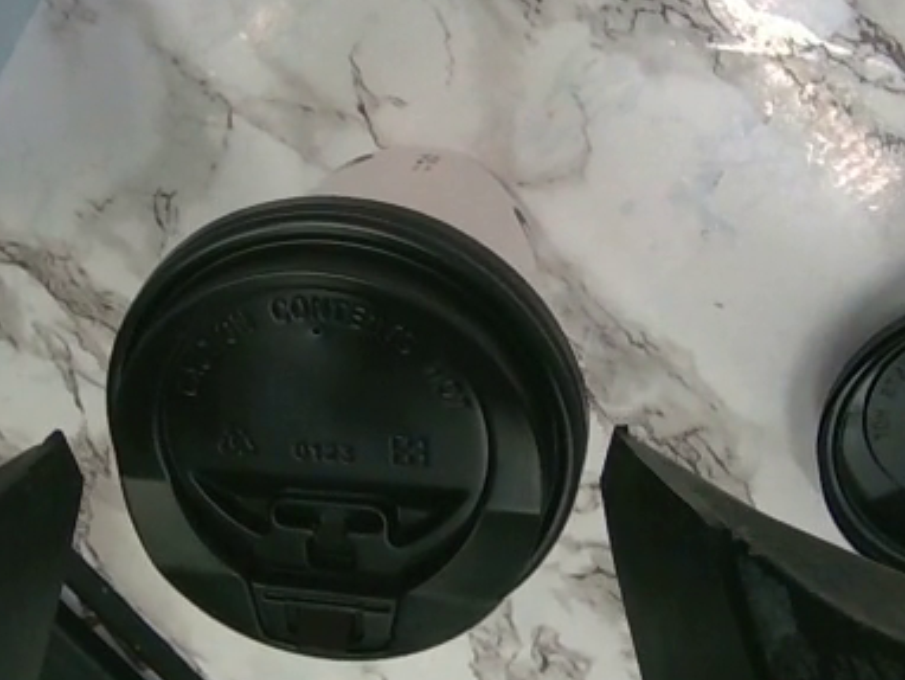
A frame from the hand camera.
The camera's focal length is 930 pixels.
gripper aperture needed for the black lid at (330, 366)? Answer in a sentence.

The true width of the black lid at (330, 366) is 84mm.

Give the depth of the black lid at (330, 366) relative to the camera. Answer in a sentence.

The black lid at (330, 366) has a depth from the camera of 155mm.

